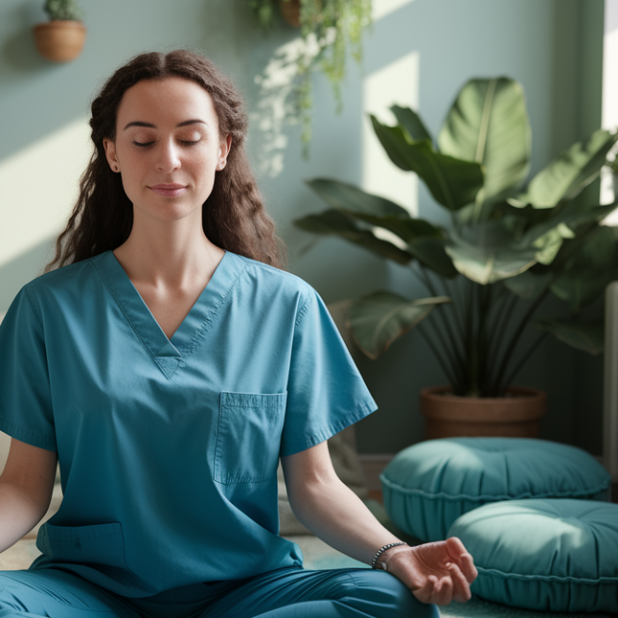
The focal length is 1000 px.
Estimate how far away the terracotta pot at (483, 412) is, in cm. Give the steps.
Opposite edges: (421, 411), (545, 410)
Real span ≈ 37.2 cm
Span in the image = √((545 - 421)² + (411 - 410)²) = 124 px
Depth = focal length × real span / span in the image = 1000 × 37.2 / 124 = 300.0 cm
